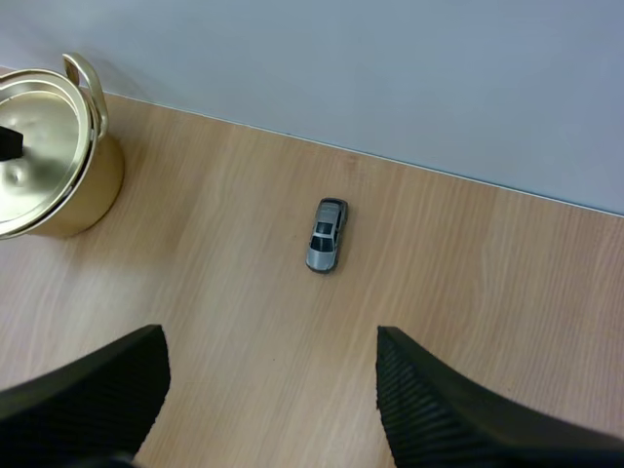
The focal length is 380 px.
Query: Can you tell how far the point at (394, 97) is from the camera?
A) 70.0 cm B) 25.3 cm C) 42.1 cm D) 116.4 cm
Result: B
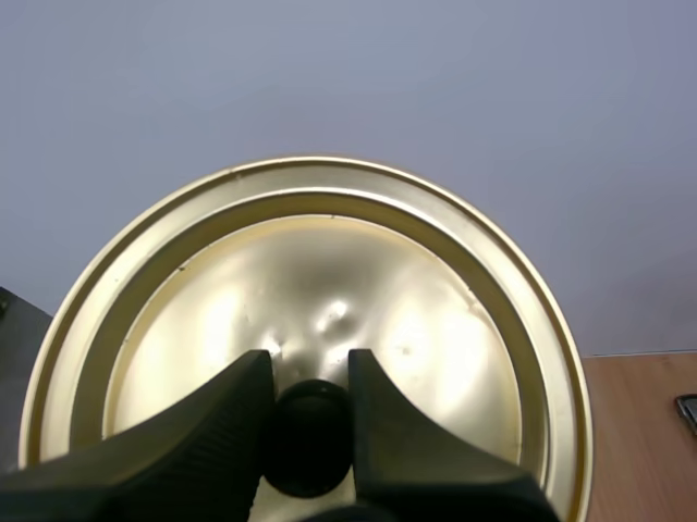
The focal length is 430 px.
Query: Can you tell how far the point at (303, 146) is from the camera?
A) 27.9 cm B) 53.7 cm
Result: A
